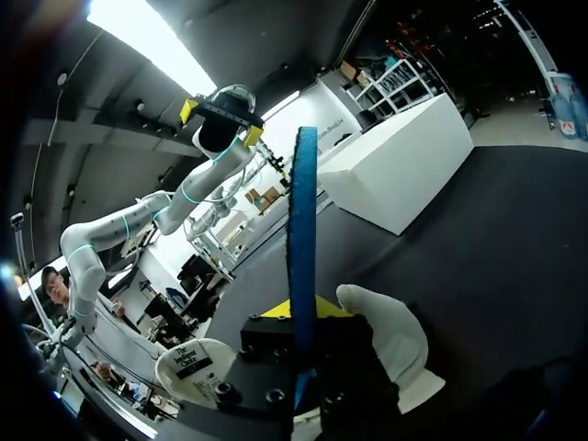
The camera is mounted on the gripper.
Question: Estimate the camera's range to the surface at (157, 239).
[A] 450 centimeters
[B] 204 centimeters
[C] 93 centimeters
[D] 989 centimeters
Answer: A

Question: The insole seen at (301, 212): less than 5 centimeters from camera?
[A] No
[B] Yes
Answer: A

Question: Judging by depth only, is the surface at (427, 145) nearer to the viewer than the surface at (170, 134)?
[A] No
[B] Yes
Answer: B

